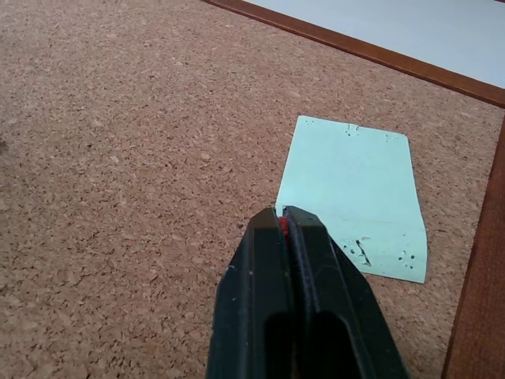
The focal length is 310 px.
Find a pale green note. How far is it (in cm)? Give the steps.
Location: (349, 175)
Edge pixels: (281, 183), (420, 210)
Apparent size = sqrt((420 - 281)^2 + (210 - 183)^2) = 142 px
Actual size ≈ 5.3 cm
Distance = focal length * actual size / apparent size = 310 * 5.3 / 142 = 11.6 cm
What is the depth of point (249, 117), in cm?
14.5
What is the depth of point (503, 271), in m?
0.100
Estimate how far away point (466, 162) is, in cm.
13.5
